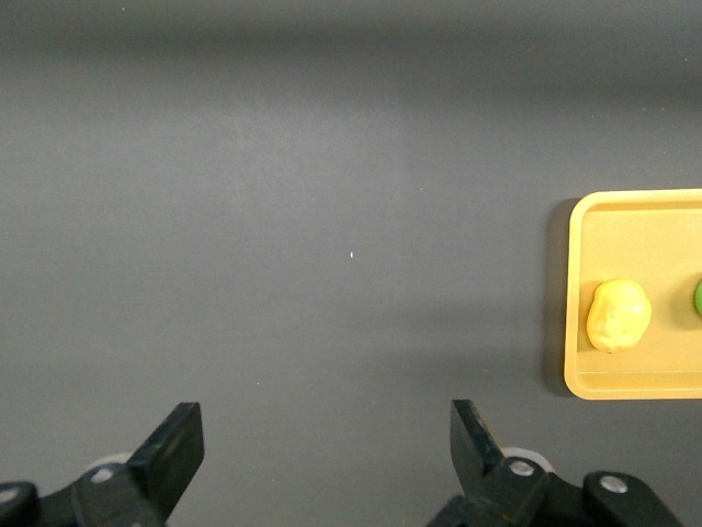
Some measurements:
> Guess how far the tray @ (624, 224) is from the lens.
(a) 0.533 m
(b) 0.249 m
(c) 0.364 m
(a) 0.533 m
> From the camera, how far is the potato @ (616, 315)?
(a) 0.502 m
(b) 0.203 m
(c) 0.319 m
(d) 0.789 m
(a) 0.502 m
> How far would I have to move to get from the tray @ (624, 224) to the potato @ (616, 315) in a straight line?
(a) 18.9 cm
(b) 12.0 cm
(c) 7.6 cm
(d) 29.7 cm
(b) 12.0 cm
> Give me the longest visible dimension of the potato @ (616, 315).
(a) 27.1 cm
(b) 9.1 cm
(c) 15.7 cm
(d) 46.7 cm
(b) 9.1 cm
